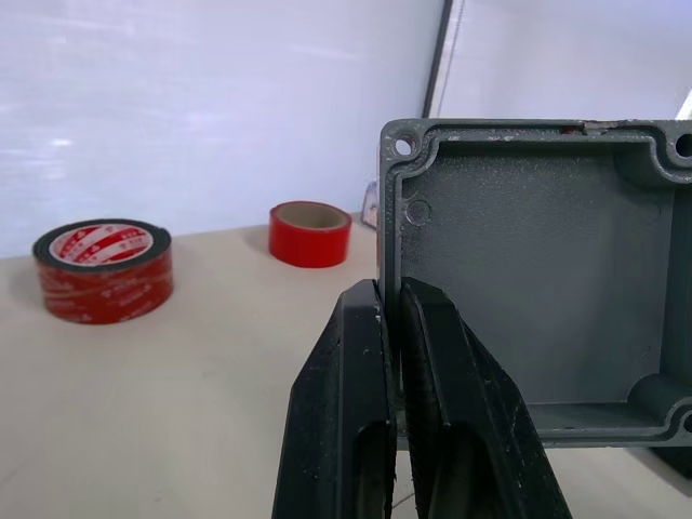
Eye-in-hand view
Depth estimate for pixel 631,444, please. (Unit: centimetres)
9.9
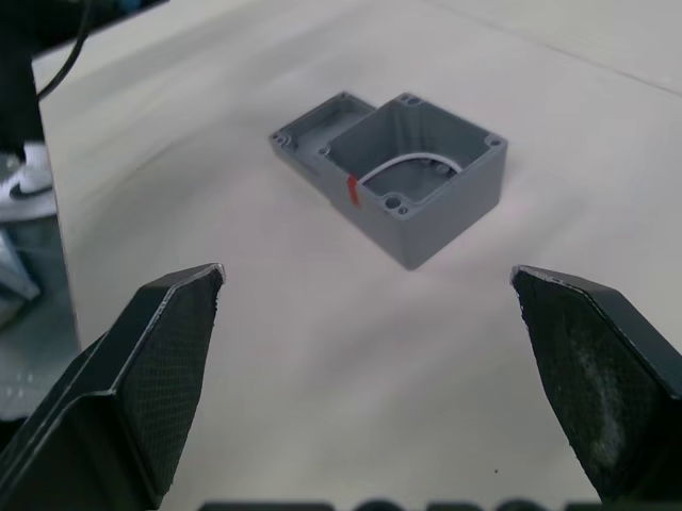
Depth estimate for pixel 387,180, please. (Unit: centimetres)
26.3
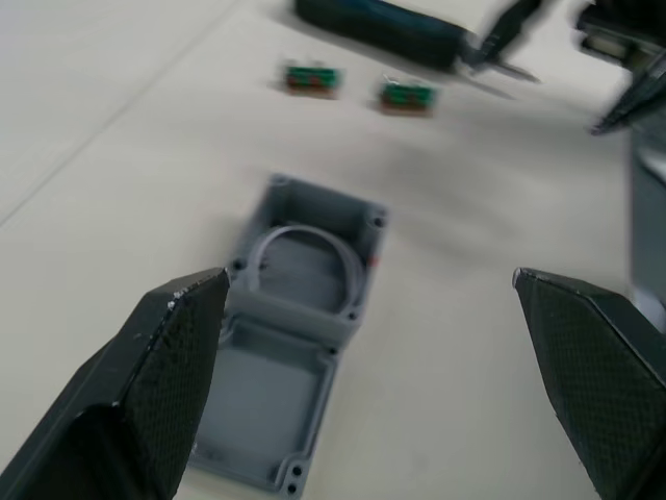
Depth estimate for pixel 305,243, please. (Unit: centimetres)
25.3
